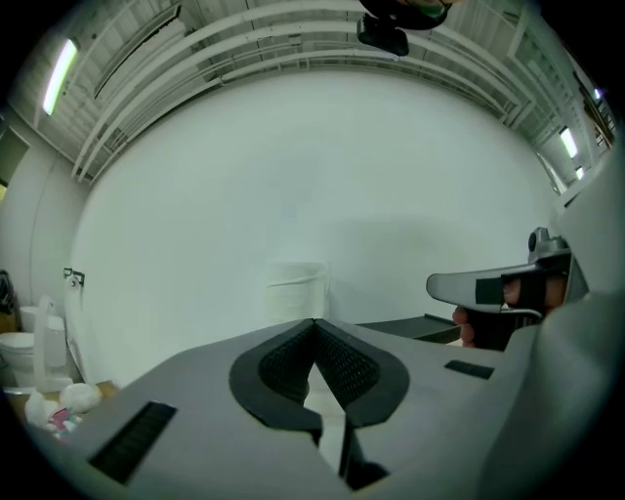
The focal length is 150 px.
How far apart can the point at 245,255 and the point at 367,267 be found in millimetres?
244

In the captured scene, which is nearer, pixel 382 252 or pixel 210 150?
pixel 382 252

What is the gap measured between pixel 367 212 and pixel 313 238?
0.128 m

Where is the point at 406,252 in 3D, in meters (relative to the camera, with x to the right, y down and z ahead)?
(0.189, 0.007, 0.266)

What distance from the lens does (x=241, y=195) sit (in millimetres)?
336

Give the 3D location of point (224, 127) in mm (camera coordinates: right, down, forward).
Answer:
(-374, -517, 463)

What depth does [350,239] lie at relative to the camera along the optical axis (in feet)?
0.928

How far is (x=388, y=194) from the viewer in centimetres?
30.6

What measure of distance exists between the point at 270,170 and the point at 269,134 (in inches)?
7.38

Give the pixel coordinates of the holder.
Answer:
(410, 329)

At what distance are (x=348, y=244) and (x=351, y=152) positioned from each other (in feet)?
0.877

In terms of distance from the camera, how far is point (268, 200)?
32.4cm

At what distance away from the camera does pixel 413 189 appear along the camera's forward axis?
0.307 meters

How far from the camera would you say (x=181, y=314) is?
26.2 centimetres

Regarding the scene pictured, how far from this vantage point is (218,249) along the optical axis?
30.0 cm

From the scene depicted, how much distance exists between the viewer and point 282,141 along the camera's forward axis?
38.9 centimetres

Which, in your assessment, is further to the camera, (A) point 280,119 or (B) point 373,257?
(A) point 280,119

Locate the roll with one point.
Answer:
[296, 289]

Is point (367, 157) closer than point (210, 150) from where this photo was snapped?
Yes
